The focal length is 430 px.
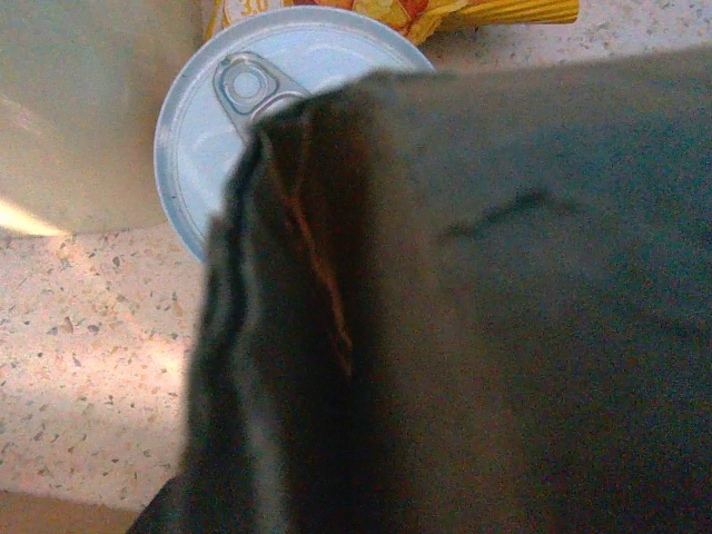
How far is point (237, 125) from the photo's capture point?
0.343 ft

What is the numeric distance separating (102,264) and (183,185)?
0.082 metres

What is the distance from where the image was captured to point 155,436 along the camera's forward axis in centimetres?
15.6

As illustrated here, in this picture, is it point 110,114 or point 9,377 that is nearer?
point 110,114

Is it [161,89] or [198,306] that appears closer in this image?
[161,89]

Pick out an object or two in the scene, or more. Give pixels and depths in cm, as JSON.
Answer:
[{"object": "can", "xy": [195, 124], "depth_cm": 10.4}]

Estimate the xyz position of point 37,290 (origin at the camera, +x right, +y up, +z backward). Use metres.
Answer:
(-0.119, -0.009, -0.160)

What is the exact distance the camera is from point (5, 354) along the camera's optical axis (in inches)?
6.19

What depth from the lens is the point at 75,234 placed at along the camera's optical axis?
0.522ft

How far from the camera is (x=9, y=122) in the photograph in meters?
0.083

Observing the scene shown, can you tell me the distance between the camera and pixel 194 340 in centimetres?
15.8

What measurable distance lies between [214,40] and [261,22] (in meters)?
0.013

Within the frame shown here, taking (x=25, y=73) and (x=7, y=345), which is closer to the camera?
(x=25, y=73)

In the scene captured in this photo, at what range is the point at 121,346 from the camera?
6.25 inches

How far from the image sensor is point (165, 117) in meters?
0.103

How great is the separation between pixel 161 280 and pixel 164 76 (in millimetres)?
74

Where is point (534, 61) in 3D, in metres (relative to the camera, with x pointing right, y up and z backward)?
(0.073, 0.083, -0.175)

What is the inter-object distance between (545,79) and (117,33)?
6.10 inches
